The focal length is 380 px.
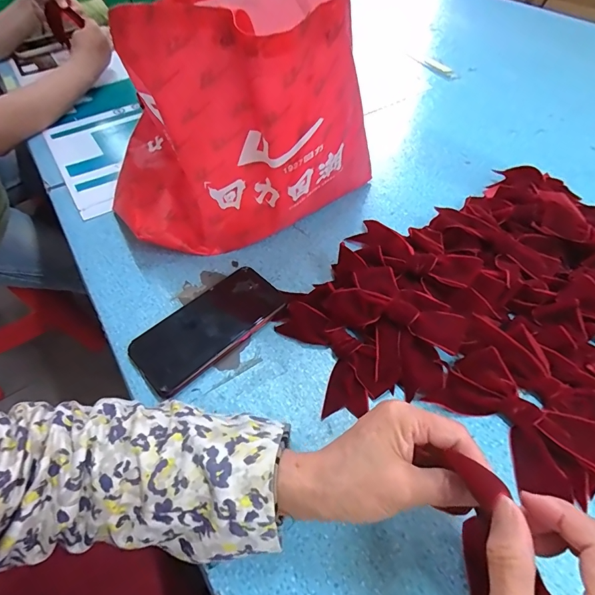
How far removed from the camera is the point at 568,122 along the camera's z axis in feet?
2.10

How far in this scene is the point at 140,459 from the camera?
0.27 m

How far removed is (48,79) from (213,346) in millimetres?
661

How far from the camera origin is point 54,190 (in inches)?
21.12

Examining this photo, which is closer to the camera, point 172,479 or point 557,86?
point 172,479

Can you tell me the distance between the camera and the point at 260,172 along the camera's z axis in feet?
1.27

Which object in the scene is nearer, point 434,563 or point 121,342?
point 434,563

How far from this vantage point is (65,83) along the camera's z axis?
2.255 feet

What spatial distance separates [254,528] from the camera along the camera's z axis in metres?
0.25

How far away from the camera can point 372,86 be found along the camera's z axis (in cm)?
65.5

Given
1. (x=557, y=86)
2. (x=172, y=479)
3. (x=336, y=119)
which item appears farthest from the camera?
(x=557, y=86)

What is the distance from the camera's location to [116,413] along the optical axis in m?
0.29

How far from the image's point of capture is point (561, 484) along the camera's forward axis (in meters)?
0.31

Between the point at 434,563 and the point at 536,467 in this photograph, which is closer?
the point at 434,563

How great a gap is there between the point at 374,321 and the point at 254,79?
0.774 ft

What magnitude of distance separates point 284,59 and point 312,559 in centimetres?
36.1

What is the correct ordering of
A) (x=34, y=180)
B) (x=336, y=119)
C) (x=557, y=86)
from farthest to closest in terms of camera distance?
(x=34, y=180)
(x=557, y=86)
(x=336, y=119)

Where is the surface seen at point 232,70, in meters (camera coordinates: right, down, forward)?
(-0.054, -0.190, 0.311)

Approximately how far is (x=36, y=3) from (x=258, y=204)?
65.4 centimetres

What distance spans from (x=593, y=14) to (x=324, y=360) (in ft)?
7.72

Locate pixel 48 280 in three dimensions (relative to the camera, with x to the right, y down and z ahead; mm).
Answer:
(-552, -38, 826)

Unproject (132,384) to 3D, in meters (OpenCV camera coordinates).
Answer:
(-0.159, 0.083, 0.363)

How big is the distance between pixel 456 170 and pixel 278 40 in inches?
15.34
